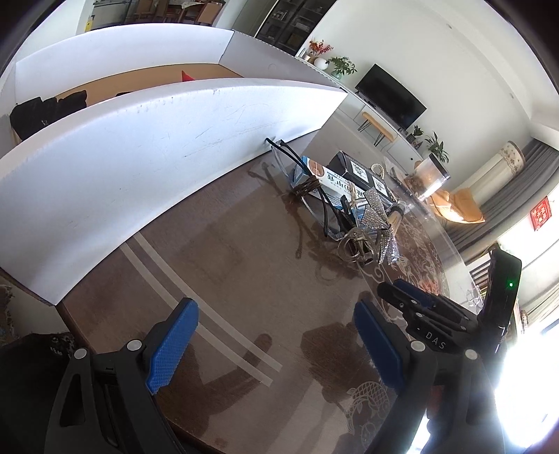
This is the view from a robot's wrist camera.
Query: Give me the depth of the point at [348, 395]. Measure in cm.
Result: 14.6 centimeters
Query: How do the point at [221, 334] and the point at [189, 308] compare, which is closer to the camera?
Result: The point at [189, 308]
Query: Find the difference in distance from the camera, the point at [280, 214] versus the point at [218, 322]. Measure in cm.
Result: 7.8 centimeters
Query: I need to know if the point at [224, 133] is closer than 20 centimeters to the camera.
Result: Yes
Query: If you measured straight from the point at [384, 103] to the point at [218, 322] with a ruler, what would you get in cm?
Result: 314.7 centimeters
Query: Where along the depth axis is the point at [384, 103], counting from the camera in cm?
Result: 214.0 centimeters
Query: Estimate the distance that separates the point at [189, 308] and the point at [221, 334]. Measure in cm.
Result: 4.2 centimeters
